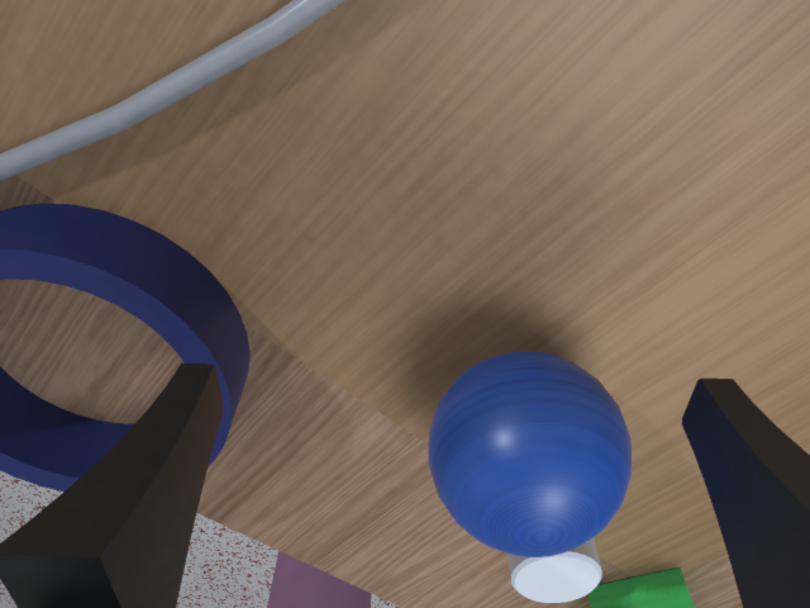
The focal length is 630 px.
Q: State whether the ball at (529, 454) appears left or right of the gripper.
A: Right
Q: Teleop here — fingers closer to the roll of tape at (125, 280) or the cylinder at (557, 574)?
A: The roll of tape
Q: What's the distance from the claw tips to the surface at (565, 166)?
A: 68 mm
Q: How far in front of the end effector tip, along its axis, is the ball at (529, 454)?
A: 7 mm
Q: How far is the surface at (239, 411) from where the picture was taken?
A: 215 mm
